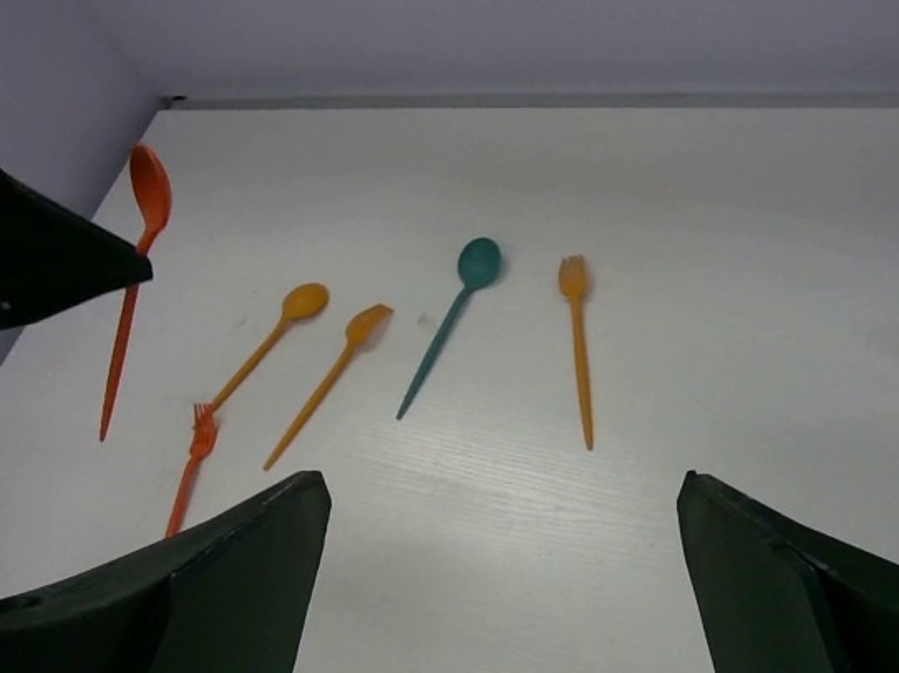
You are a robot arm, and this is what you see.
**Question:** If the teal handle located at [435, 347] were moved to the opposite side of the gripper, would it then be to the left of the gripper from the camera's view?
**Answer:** No.

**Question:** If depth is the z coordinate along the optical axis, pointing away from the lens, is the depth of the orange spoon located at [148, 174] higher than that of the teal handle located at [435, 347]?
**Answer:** No.

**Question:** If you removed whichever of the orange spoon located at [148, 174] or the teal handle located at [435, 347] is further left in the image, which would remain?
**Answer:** The teal handle.

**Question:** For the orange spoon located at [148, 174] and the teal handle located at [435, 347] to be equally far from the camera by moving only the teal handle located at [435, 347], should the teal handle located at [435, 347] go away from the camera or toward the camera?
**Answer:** Toward the camera.

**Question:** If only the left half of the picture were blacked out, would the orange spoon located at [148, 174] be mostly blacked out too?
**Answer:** Yes.

